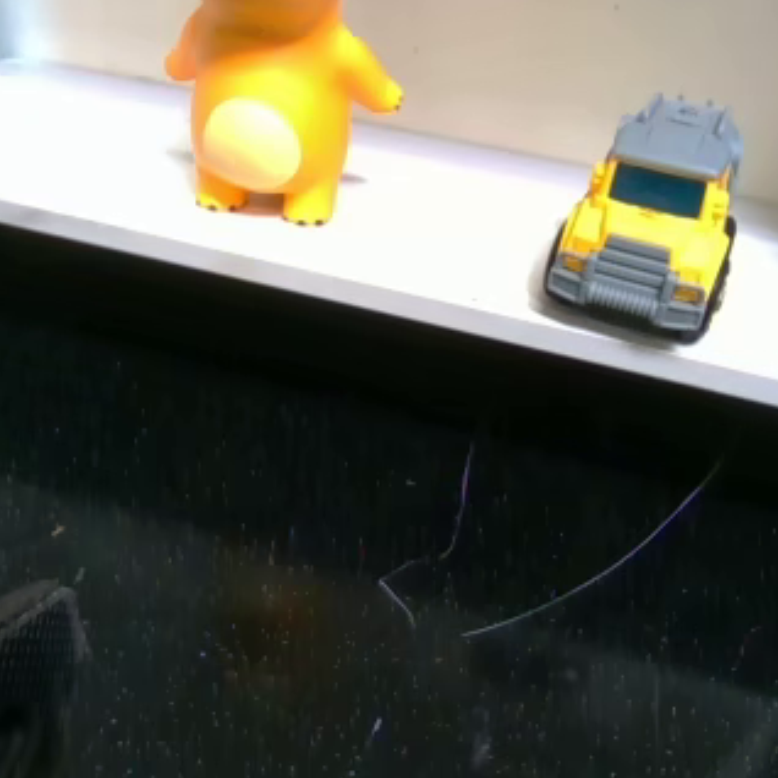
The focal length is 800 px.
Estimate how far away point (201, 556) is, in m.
0.303
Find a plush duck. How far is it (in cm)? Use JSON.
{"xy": [270, 55], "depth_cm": 30.4}
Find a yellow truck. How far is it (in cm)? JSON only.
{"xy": [639, 255], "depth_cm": 27.3}
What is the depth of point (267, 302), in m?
0.466
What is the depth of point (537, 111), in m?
0.440
